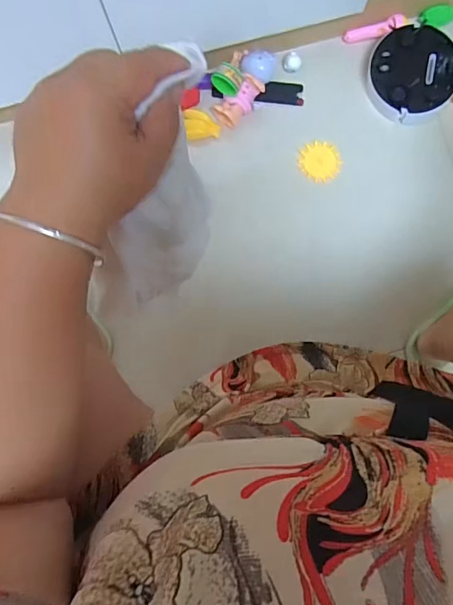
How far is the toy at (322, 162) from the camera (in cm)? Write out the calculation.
Edge pixels: (297, 162), (342, 162)
Actual span ≈ 8.2 cm
Apparent span = 342 − 297 = 45 px
Focal length ≈ 450 px
Depth = focal length × actual span ÷ apparent span = 450 × 8.2 ÷ 45 = 82.0 cm
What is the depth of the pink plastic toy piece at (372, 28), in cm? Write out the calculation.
Edge pixels: (342, 41), (407, 19)
Actual span ≈ 12.6 cm
Apparent span = √((407 − 342)² + (41 − 19)²) = 69 px
Depth = focal length × actual span ÷ apparent span = 450 × 12.6 ÷ 69 = 82.2 cm
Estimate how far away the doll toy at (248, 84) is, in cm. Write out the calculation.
Edge pixels: (259, 51), (229, 128)
Actual span ≈ 14.6 cm
Apparent span = √((259 − 229)² + (128 − 51)²) = 83 px
Depth = focal length × actual span ÷ apparent span = 450 × 14.6 ÷ 83 = 79.2 cm
